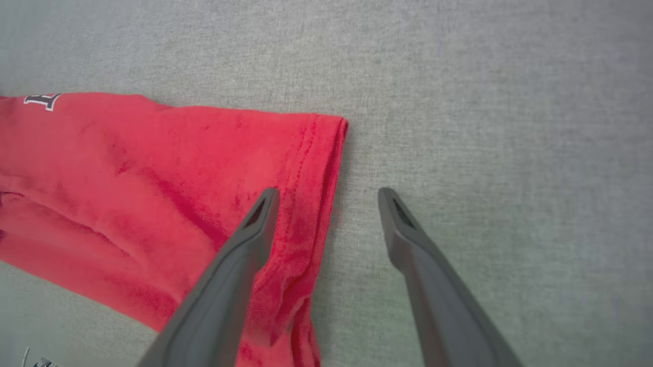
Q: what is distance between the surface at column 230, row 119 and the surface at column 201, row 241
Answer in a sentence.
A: The surface at column 230, row 119 and the surface at column 201, row 241 sit about 6.9 centimeters from each other.
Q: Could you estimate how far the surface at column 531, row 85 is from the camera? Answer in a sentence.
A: The z-distance from the camera to the surface at column 531, row 85 is 11.0 centimeters.
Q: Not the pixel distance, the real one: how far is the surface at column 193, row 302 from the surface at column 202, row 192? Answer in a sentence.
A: The distance separating the surface at column 193, row 302 and the surface at column 202, row 192 is roughly 9.1 centimeters.
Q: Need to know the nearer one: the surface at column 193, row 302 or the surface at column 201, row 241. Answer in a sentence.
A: Of the surface at column 193, row 302 and the surface at column 201, row 241, the one in front from the camera's view is the surface at column 193, row 302.
